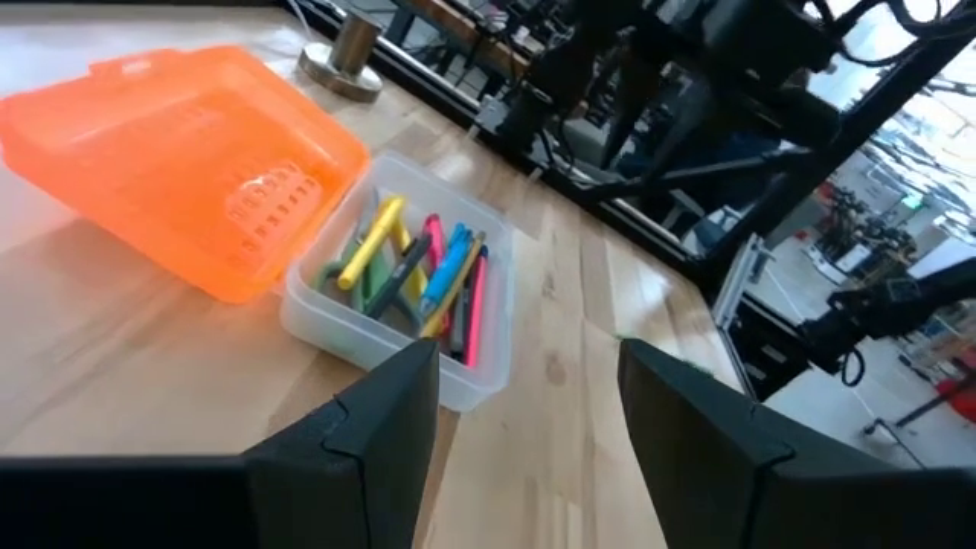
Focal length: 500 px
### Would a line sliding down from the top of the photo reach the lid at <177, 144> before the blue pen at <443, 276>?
Yes

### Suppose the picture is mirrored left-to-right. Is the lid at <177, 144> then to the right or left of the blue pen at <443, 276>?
Right

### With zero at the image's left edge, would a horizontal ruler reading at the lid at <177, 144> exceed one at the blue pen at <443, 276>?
No

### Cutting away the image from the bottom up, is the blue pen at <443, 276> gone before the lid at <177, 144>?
Yes

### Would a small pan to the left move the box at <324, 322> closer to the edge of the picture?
No

